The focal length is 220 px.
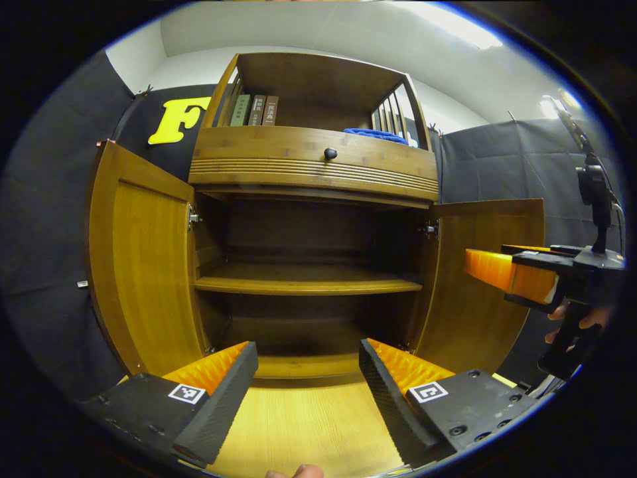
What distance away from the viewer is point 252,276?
0.494m

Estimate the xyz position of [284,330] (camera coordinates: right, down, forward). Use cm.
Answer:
(-12.4, 38.7, 71.9)

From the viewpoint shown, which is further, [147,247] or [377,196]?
[377,196]

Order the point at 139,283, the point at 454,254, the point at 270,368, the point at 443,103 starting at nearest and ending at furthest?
the point at 139,283 < the point at 454,254 < the point at 270,368 < the point at 443,103

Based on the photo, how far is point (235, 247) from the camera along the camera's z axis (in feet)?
2.360

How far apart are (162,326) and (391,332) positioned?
2.036 feet

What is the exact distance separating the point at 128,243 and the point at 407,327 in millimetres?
635

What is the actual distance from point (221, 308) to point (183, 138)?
820 mm

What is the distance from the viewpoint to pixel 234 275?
0.491m

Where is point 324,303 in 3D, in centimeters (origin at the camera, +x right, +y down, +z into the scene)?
(2.8, 29.6, 81.9)

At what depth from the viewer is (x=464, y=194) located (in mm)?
1006

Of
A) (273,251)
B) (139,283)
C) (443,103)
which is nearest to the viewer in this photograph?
(139,283)

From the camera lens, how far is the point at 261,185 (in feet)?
1.283

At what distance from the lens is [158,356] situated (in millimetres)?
181

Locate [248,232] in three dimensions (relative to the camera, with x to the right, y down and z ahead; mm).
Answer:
(-251, -26, 731)

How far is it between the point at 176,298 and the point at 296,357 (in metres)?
0.428

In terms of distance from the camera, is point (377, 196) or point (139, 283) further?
point (377, 196)

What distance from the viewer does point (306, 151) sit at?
401mm

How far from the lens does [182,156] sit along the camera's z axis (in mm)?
703

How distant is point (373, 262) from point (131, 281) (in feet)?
2.397

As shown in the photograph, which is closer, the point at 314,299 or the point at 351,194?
the point at 351,194

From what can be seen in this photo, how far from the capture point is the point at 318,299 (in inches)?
31.98

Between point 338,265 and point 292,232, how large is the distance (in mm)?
218
